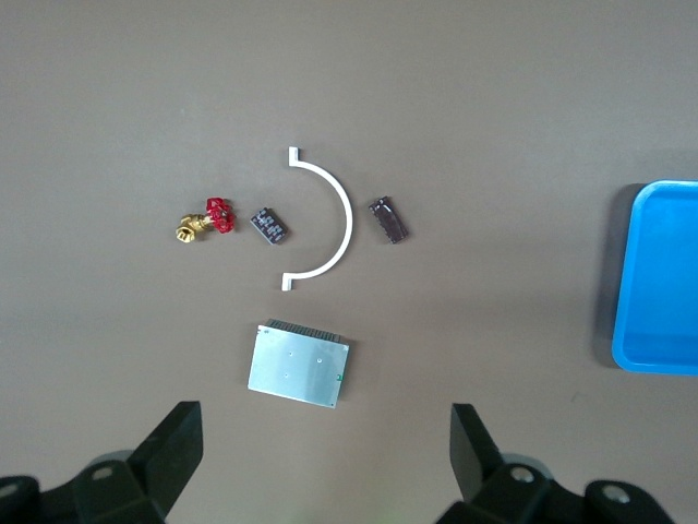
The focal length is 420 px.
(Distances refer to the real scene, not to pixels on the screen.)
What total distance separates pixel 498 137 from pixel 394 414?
0.430m

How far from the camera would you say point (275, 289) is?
62.0 cm

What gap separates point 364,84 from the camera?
56.8 centimetres

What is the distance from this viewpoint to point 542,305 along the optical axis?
60.8cm

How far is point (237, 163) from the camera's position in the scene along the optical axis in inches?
23.32

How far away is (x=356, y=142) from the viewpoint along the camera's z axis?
58.1 centimetres

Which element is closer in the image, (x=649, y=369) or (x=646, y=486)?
(x=649, y=369)

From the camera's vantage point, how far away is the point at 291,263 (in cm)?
61.3

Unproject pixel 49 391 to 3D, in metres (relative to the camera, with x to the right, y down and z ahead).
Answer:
(-0.477, 0.196, 0.660)

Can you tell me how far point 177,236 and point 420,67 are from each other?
0.401 meters

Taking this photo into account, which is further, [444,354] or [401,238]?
[444,354]

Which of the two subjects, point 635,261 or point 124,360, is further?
point 124,360

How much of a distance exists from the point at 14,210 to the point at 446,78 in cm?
64.6

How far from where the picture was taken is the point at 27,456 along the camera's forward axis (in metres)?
0.679

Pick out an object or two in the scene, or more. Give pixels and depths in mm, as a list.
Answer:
- blue tray (628, 273): 565 mm

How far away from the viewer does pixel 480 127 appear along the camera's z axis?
1.874 ft

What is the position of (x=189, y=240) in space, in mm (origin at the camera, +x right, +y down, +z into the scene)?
(-225, -36, 582)

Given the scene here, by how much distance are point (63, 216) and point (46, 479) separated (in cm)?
43.4
